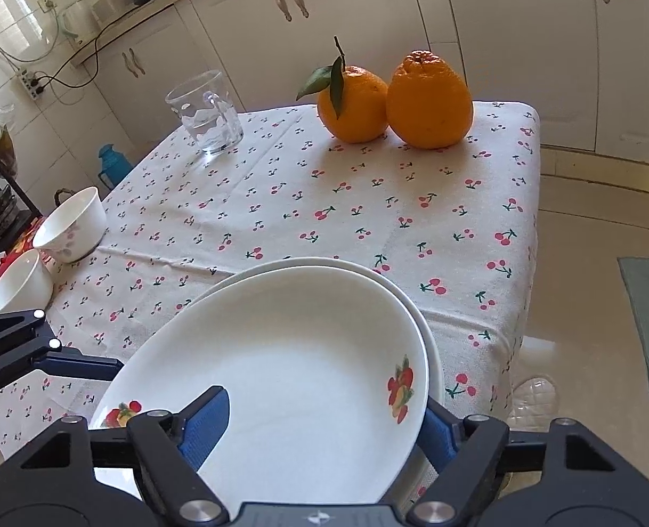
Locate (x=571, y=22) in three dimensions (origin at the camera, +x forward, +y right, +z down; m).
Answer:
(0.701, 0.602, -0.615)

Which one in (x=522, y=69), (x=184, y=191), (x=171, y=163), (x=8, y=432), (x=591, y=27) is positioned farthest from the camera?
(x=522, y=69)

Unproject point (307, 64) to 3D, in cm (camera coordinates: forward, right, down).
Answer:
(118.3, -5.2, -65.5)

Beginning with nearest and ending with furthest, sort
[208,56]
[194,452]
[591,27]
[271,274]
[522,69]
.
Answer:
[194,452] < [271,274] < [591,27] < [522,69] < [208,56]

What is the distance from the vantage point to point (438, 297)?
0.798ft

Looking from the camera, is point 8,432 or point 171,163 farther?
point 171,163

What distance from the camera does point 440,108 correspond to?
315mm

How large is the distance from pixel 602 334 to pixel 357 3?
1.05 metres

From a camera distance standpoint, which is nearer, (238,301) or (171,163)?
(238,301)

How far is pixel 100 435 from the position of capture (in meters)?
0.08

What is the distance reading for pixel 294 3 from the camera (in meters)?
1.02

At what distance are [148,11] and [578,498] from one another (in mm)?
1659

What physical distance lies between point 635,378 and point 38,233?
1.08 meters

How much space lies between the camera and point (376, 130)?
38.1 cm

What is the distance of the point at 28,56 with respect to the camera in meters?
1.28

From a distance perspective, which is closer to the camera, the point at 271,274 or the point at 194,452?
the point at 194,452

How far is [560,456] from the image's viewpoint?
0.07m

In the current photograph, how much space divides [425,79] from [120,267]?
14.00 inches

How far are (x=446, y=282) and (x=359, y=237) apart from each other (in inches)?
3.21

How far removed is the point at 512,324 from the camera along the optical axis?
0.737 ft

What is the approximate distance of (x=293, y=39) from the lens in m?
1.12

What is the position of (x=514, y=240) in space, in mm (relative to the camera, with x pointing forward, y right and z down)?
(257, 133, -19)

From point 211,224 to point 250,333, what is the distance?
20.7 centimetres
